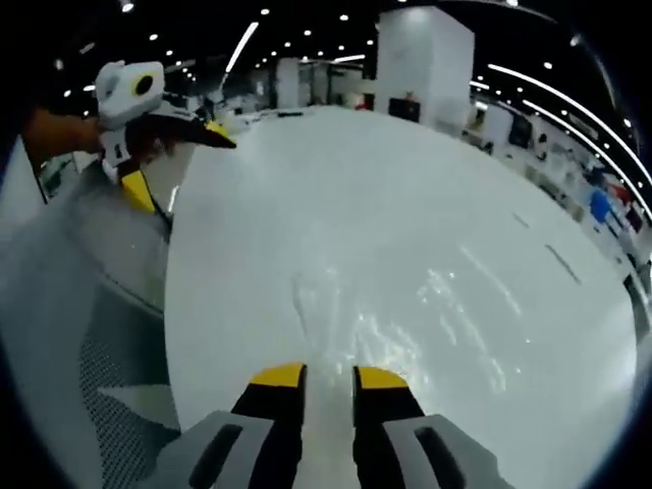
Between the surface at (445,109) and the surface at (442,327), the lens is nearest to the surface at (442,327).
The direct distance between the surface at (208,363) and the surface at (238,272) works out to nine centimetres.
Of the surface at (240,213) and the surface at (272,184), the one with the larger depth is the surface at (272,184).
From the look of it, the surface at (208,363) is thirteen centimetres from the camera.
From where the picture was taken, the surface at (262,263) is about twenty-one centimetres away.
The surface at (240,213) lies at a distance from the surface at (442,327) of about twenty-seven centimetres.
